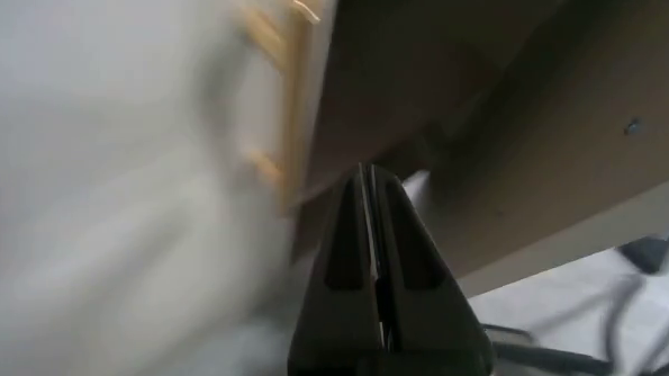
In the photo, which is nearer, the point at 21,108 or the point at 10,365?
the point at 21,108

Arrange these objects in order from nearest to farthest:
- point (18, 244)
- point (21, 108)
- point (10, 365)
point (21, 108) → point (18, 244) → point (10, 365)

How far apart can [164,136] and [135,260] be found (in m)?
0.133

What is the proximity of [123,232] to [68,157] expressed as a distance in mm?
91

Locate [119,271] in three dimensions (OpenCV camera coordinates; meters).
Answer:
(-0.171, 0.067, 0.292)

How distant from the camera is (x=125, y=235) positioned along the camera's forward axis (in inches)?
10.29

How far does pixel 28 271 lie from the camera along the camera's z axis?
223 millimetres

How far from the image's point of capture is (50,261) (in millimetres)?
229

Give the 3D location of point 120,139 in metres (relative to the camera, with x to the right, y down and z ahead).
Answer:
(-0.113, -0.026, 0.195)

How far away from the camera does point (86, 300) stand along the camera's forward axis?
0.950 feet

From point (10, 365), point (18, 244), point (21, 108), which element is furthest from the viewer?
point (10, 365)

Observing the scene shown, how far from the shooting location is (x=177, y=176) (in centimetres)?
25.2

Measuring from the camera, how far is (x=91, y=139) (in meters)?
0.182

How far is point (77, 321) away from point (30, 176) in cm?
19.0

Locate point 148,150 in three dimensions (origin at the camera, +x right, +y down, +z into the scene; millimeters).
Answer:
(-108, -22, 216)

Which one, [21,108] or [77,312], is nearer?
[21,108]

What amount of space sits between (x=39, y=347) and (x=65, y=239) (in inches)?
5.72

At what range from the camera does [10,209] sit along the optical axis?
18.1 centimetres

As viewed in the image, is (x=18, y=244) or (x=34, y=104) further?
(x=18, y=244)

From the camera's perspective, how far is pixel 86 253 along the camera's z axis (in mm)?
247

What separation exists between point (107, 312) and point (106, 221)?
142 mm

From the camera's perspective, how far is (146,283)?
33.6 cm
